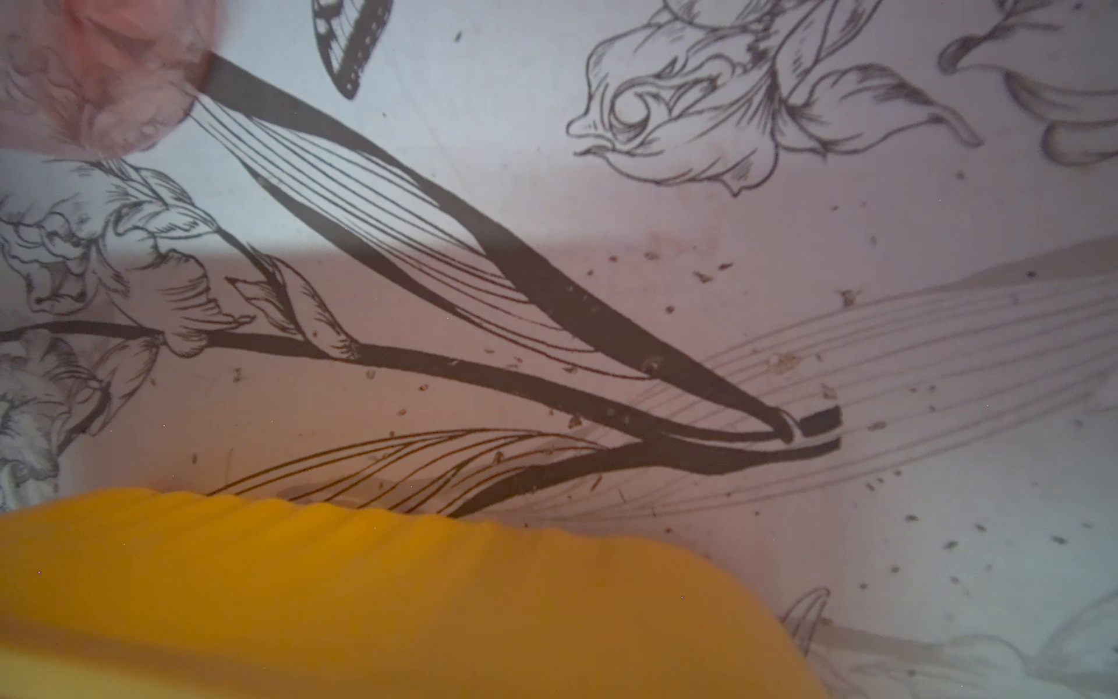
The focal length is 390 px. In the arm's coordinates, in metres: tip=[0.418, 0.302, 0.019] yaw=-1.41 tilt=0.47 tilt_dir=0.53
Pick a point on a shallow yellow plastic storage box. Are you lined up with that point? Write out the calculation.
Shallow yellow plastic storage box: pixel (611, 632)
Spot straight below the gripper: (557, 549)
Offset right in the picture ≈ 0.016 m
Offset up in the picture ≈ 0.005 m (as if seen from straight overhead; perspective puts the point's pixel below the landing spot)
Picture right, in the arm's axes = (cos(yaw), sin(yaw)) = (cos(-1.41), sin(-1.41)) = (0.160, -0.987)
Picture up, in the arm's axes = (-sin(yaw), cos(yaw)) = (0.987, 0.160)
Move = offset right × picture right + offset up × picture up = 0.016 × (0.160, -0.987) + 0.005 × (0.987, 0.160) = (0.007, -0.015) m
New position = tip + move = (0.418, 0.302) + (0.007, -0.015) = (0.425, 0.287) m
Length of the move = √(0.007² + (-0.015)²) = 0.017 m
Lined up (within 0.02 m)? 0.017 < 0.02, so yes
